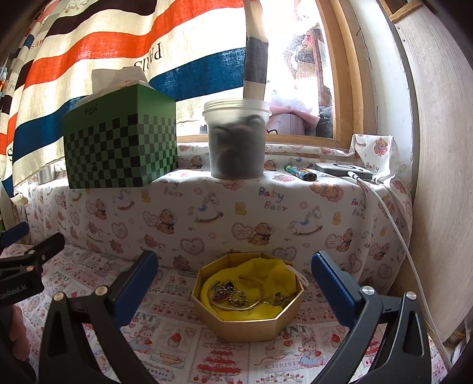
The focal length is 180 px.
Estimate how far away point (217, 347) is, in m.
0.136
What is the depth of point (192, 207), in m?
0.229
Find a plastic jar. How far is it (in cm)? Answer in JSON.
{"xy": [237, 123], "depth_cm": 20.8}
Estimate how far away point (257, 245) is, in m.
0.239
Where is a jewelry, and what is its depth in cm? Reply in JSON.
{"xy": [225, 291], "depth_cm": 19.9}
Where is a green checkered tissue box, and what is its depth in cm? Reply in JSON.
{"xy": [118, 138], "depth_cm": 18.2}
